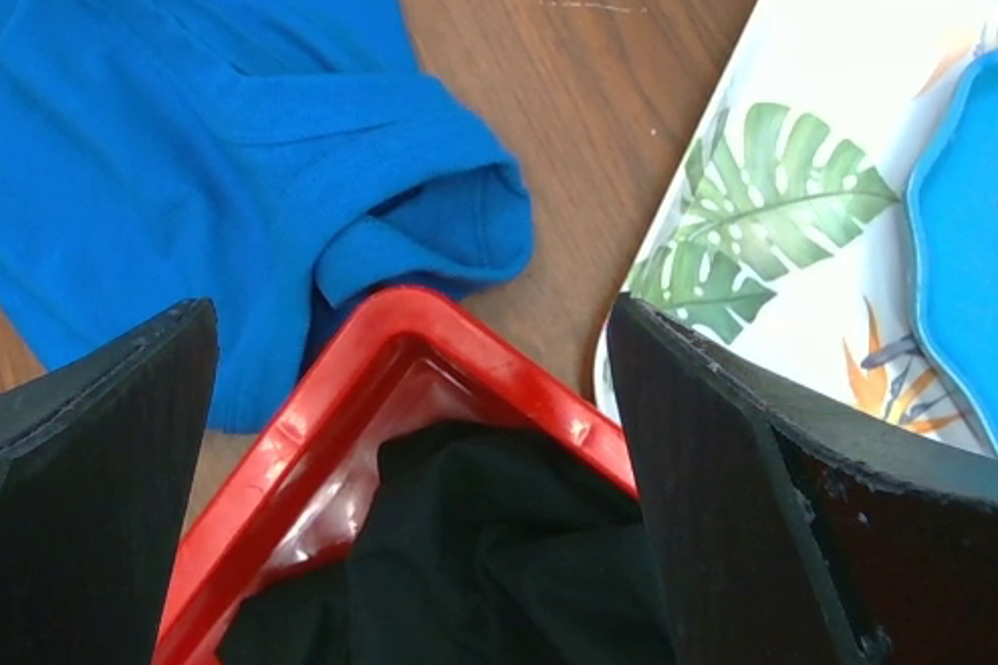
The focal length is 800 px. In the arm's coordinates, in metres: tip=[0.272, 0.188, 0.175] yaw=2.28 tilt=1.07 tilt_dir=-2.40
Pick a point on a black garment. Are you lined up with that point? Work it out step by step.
Black garment: at (496, 571)
Going straight down, the gripper lands at: (430, 337)
Gap right in the image ~ 0.019 m
Gap up in the image ~ -0.069 m
Image right, in the arm's axes = (cos(yaw), sin(yaw)) = (cos(2.28), sin(2.28)) = (-0.651, 0.759)
Image up, in the arm's axes = (-sin(yaw), cos(yaw)) = (-0.759, -0.651)
Move = gap right * image right + gap up * image up = 0.019 * (-0.651, 0.759) + (-0.069) * (-0.759, -0.651) = (0.040, 0.059) m
Target = tip + move = (0.272, 0.188) + (0.040, 0.059) = (0.312, 0.247) m
Length of the move = sqrt(0.040**2 + 0.059**2) = 0.071 m
Lined up (within 0.02 m)? 0.071 >= 0.02, so no
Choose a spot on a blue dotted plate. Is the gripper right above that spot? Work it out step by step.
Blue dotted plate: at (976, 188)
Going straight down, the gripper lands at: (430, 337)
Gap right in the image ~ 0.198 m
Gap up in the image ~ 0.057 m
Image right, in the arm's axes = (cos(yaw), sin(yaw)) = (cos(2.28), sin(2.28)) = (-0.651, 0.759)
Image up, in the arm's axes = (-sin(yaw), cos(yaw)) = (-0.759, -0.651)
Move = gap right * image right + gap up * image up = 0.198 * (-0.651, 0.759) + 0.057 * (-0.759, -0.651) = (-0.172, 0.113) m
Target = tip + move = (0.272, 0.188) + (-0.172, 0.113) = (0.100, 0.301) m
Length of the move = sqrt((-0.172)**2 + 0.113**2) = 0.206 m
Lined up (within 0.02 m)? 0.206 >= 0.02, so no
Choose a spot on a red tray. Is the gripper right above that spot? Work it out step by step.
Red tray: at (422, 377)
Going straight down, the gripper lands at: (430, 337)
Gap right in the image ~ -0.007 m
Gap up in the image ~ -0.011 m
Image right, in the arm's axes = (cos(yaw), sin(yaw)) = (cos(2.28), sin(2.28)) = (-0.651, 0.759)
Image up, in the arm's axes = (-sin(yaw), cos(yaw)) = (-0.759, -0.651)
Move = gap right * image right + gap up * image up = -0.007 * (-0.651, 0.759) + (-0.011) * (-0.759, -0.651) = (0.013, 0.002) m
Target = tip + move = (0.272, 0.188) + (0.013, 0.002) = (0.285, 0.190) m
Length of the move = sqrt(0.013**2 + 0.002**2) = 0.013 m
Lined up (within 0.02 m)? 0.013 < 0.02, so yes
